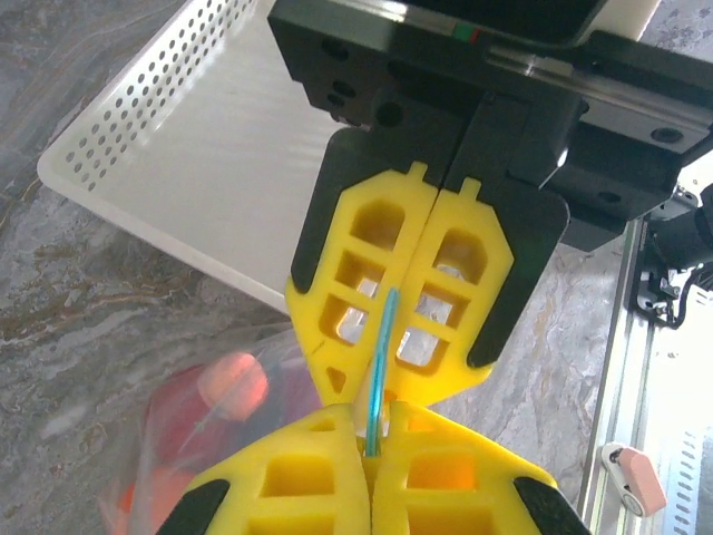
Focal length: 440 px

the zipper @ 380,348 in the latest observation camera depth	9 centimeters
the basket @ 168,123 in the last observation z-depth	42 centimeters
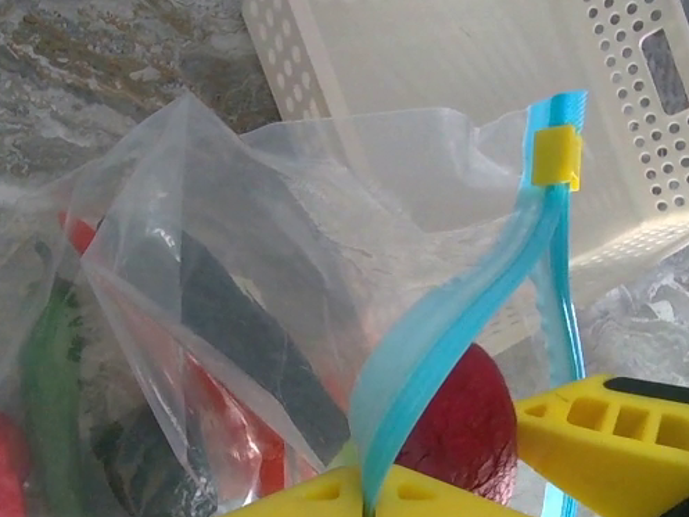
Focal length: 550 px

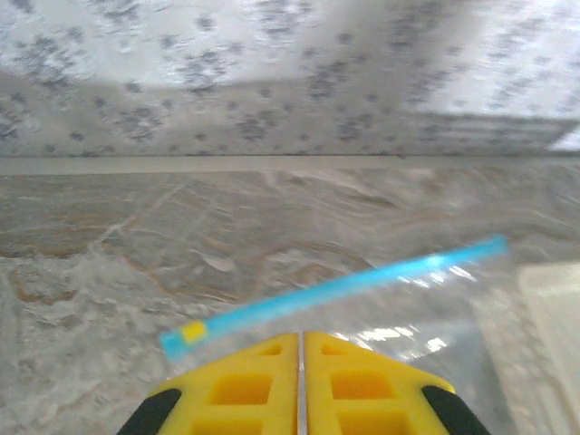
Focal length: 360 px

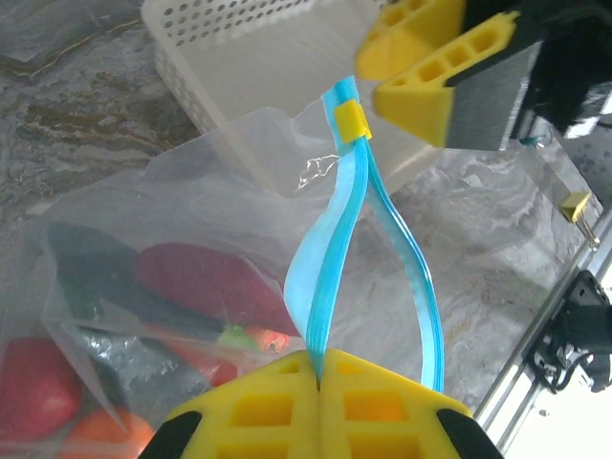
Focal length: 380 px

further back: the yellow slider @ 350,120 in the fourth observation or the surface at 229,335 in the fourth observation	the surface at 229,335 in the fourth observation
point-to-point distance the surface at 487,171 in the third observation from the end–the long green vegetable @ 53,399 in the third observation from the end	32 centimeters
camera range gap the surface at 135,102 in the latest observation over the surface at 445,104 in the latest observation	21 centimeters
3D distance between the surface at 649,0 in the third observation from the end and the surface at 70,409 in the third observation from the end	51 centimeters
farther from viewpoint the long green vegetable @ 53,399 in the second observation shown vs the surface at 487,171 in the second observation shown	the surface at 487,171 in the second observation shown
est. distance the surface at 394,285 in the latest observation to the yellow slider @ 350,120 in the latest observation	35 centimeters
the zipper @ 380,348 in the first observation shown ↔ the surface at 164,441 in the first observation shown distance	32 centimeters
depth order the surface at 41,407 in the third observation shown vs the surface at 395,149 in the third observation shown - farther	the surface at 395,149 in the third observation shown
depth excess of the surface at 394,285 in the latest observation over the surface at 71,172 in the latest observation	11 centimeters
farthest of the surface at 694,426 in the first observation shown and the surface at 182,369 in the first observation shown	the surface at 694,426 in the first observation shown
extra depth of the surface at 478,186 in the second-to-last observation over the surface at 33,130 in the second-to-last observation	15 centimeters
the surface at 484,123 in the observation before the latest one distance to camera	45 centimeters
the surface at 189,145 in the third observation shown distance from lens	38 centimeters
